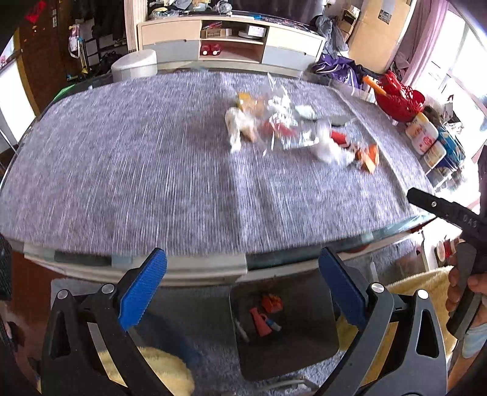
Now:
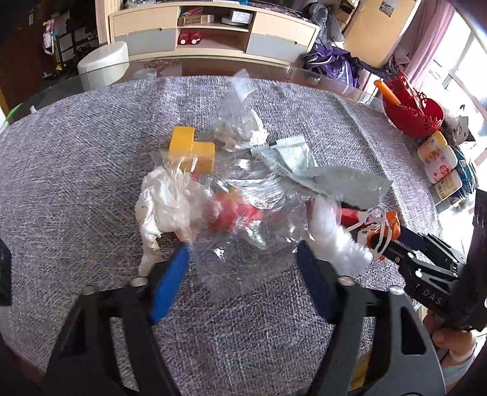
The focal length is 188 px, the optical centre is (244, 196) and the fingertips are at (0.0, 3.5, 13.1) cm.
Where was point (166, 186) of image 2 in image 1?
[241, 112]
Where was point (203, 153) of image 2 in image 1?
[257, 103]
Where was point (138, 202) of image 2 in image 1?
[229, 115]
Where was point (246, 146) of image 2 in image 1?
[279, 107]
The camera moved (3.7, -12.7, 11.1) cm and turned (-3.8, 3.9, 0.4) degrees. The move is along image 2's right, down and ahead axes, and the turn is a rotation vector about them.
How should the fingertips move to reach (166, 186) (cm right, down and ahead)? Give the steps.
Match in image 1: (241, 112)
Lens distortion: too large to triangulate
Depth ≈ 12.6 cm
Right of the camera ≈ -5.6 cm
Down from the camera ≈ -0.7 cm
Offset = (right, down, depth) - fingertips = (-5.6, -0.7, 12.6) - (0.0, 3.5, 13.1) = (-5.6, -4.2, -0.5) cm
Would the fingertips close on that exact spot? no
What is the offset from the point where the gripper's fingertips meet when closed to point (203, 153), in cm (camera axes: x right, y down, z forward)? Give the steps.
Match in image 1: (257, 103)
Lens distortion: too large to triangulate
Depth ≈ 15.3 cm
Right of the camera ≈ -3.5 cm
Down from the camera ≈ -3.6 cm
Offset = (right, down, depth) - fingertips = (-3.5, -3.6, 15.3) - (0.0, 3.5, 13.1) = (-3.5, -7.1, 2.2) cm
Would the fingertips close on that exact spot? no
